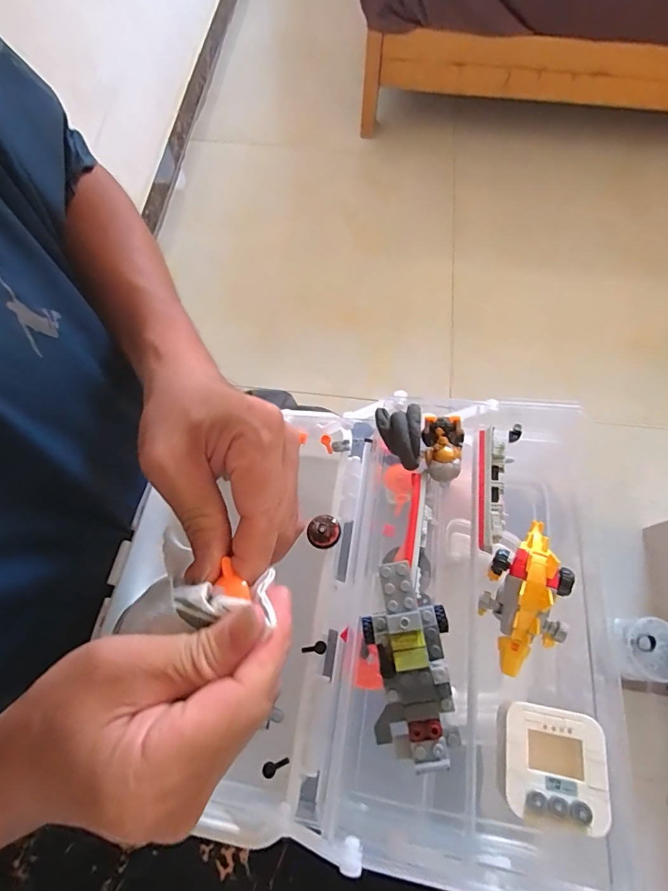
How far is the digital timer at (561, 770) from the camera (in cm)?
18.5
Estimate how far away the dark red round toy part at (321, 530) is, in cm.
30.0
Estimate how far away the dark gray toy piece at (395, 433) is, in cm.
26.9
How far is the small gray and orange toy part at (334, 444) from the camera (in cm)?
33.3
